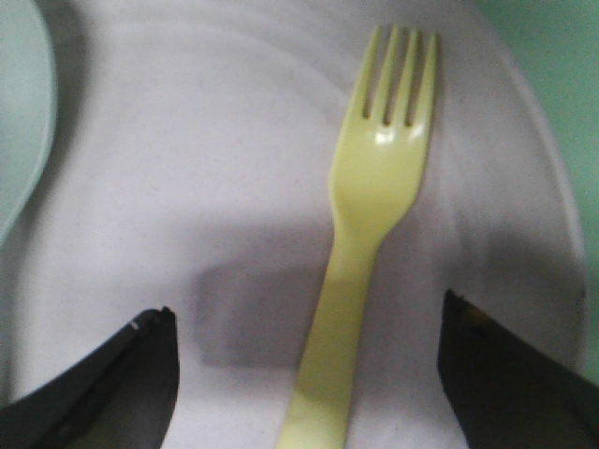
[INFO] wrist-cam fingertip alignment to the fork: 0.8 in right, 1.5 in up.
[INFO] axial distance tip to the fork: 1.2 in.
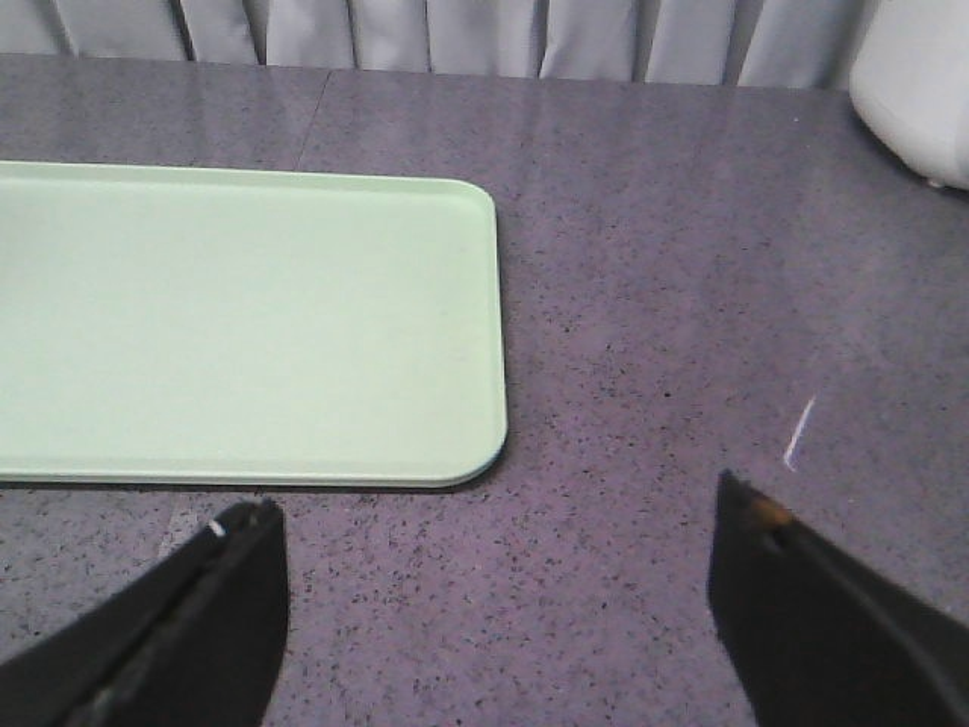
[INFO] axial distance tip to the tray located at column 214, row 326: 11.4 in.
